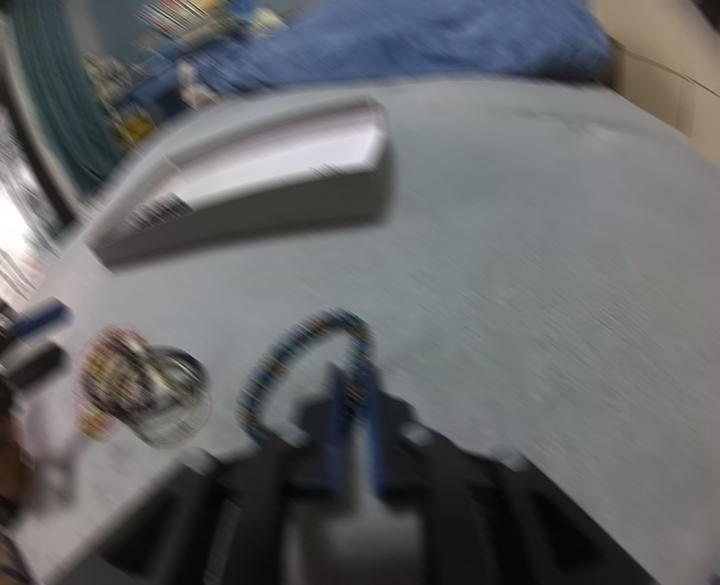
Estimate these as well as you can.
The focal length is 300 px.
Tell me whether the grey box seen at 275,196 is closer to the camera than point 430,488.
No.
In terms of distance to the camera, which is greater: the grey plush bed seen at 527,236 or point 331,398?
grey plush bed seen at 527,236
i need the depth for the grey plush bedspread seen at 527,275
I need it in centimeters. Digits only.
13.8
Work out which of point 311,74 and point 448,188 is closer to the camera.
point 448,188
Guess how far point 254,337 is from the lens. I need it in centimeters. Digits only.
14.3
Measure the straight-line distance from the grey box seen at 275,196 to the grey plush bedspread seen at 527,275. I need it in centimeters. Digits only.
15.2
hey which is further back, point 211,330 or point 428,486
point 211,330
